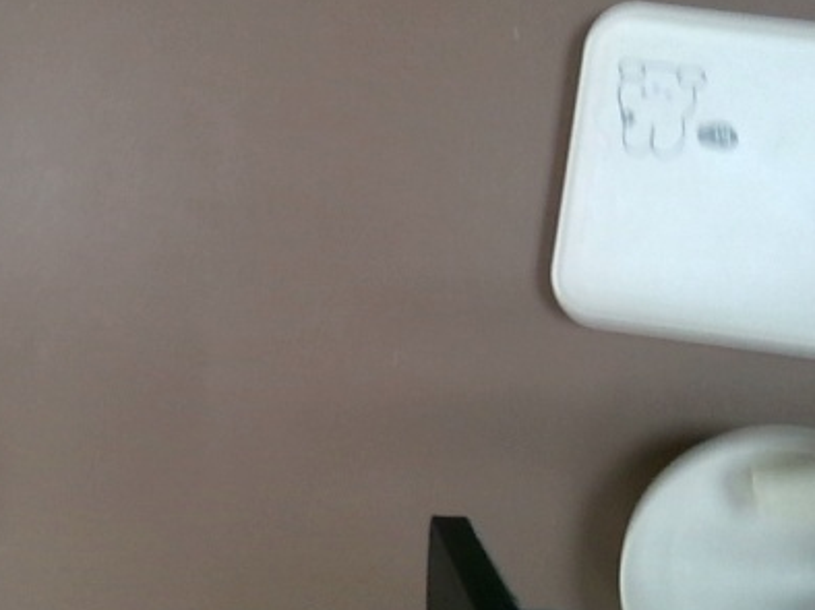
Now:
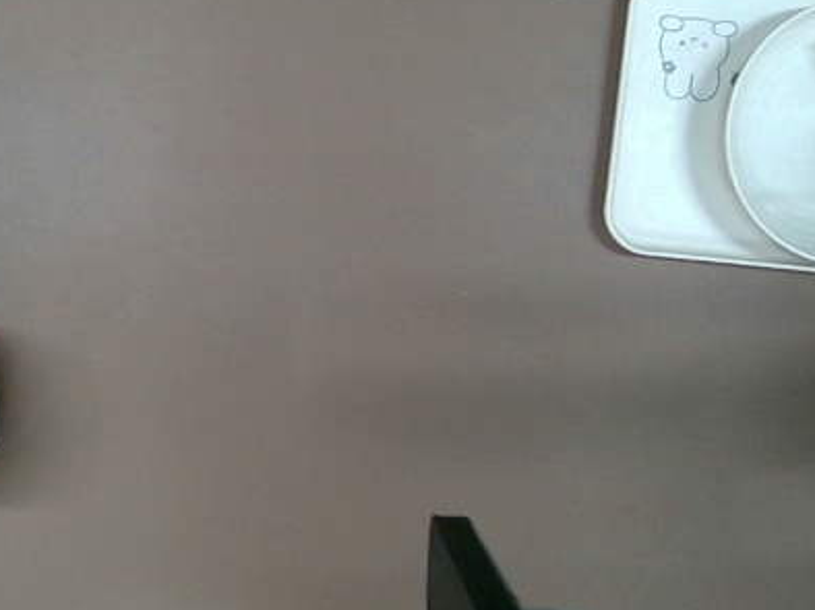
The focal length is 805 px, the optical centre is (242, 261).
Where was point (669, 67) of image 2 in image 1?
[628, 118]
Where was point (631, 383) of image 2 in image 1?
[575, 461]
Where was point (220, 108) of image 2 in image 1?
[138, 147]
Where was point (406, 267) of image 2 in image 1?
[331, 325]
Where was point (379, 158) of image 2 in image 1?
[306, 205]
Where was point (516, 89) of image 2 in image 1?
[457, 137]
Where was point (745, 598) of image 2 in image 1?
out of view
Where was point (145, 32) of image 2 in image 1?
[62, 63]
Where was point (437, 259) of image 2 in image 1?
[365, 317]
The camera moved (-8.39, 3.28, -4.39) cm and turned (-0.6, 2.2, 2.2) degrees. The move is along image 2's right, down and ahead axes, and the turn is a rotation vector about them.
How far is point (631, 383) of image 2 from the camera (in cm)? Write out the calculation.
Match in image 1: (575, 461)
Lens distortion: small
With the camera's turn undone = (575, 461) rotated by (0.6, -2.2, -2.2) degrees = (546, 437)
Parallax in x = 546 - 631 = -85 px
Pixels from centre = 546 - 242 = 304 px
Depth = (focal length · move right - pixels from centre · move ahead) / parallax = (805 · (-8.39) - 304 · (-4.39)) / (-85) = (-6753.95 - (-1334.56)) / (-85) = -5419.39 / (-85) = 63.8 cm
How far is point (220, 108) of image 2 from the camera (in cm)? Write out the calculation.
Match in image 1: (138, 147)
Lens distortion: small
With the camera's turn undone = (138, 147) rotated by (0.6, -2.2, -2.2) degrees = (102, 142)
Parallax in x = 102 - 220 = -118 px
Pixels from centre = 102 - 242 = -140 px
Depth = (focal length · move right - pixels from centre · move ahead) / parallax = (805 · (-8.39) - (-140) · (-4.39)) / (-118) = (-6753.95 - 614.6) / (-118) = -7368.55 / (-118) = 62.4 cm
